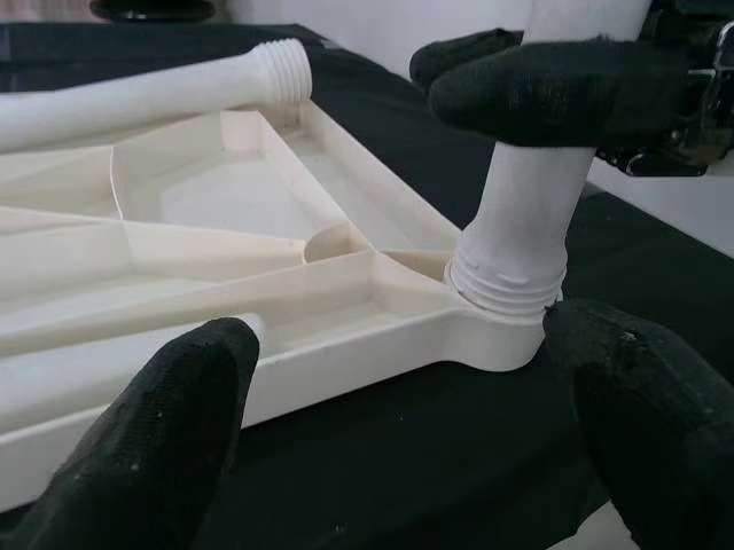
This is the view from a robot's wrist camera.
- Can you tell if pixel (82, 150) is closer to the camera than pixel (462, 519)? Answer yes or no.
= no
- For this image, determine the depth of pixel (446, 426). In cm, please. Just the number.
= 19
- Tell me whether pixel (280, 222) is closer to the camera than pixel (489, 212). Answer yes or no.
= no
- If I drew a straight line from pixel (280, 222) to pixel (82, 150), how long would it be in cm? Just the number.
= 15
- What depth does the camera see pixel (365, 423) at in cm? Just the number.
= 19
